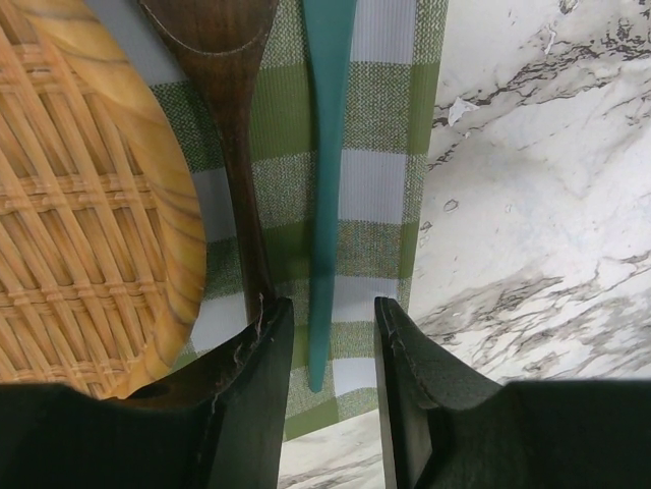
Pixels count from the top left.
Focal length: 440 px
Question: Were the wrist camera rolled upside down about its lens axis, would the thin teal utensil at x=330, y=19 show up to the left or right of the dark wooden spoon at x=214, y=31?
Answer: Left.

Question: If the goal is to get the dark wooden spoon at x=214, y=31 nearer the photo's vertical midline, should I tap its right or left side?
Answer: Left.

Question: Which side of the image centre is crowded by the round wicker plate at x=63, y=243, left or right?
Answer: Left.

